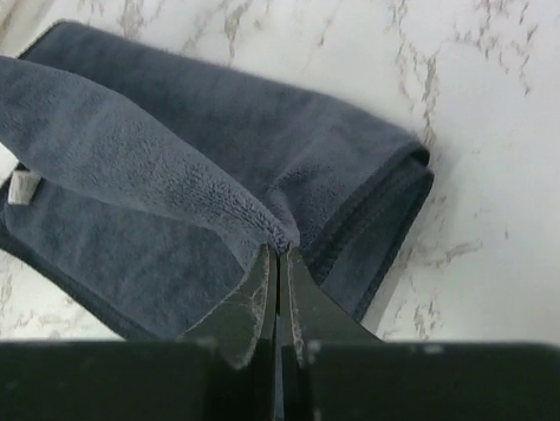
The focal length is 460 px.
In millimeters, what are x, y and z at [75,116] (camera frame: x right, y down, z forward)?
(-104, -48, 234)

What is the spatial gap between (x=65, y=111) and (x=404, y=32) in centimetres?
19.8

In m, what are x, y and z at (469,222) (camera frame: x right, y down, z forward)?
(0.099, 0.006, 0.238)

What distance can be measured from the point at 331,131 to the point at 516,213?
4.17 inches

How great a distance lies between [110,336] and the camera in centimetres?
31.3

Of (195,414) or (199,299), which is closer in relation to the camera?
(195,414)

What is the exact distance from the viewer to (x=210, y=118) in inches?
11.96

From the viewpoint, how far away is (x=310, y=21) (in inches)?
11.90

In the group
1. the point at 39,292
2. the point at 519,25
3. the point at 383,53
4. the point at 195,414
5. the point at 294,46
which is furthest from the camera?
the point at 39,292

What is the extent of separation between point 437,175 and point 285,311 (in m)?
0.181

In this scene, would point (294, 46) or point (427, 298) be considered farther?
point (294, 46)

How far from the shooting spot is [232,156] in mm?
289

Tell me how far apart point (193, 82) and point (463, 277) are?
8.44 inches

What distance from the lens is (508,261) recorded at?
0.228 meters

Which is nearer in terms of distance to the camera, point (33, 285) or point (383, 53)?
point (383, 53)

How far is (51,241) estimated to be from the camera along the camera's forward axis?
336mm

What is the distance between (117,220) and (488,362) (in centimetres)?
30.6

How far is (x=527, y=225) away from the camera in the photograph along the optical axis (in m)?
0.228

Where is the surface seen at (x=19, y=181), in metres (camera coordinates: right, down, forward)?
(-0.196, -0.022, 0.346)

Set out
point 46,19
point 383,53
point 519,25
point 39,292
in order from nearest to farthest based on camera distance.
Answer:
point 519,25 < point 383,53 < point 39,292 < point 46,19

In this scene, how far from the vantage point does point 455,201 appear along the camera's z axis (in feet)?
0.799

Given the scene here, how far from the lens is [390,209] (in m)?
0.247
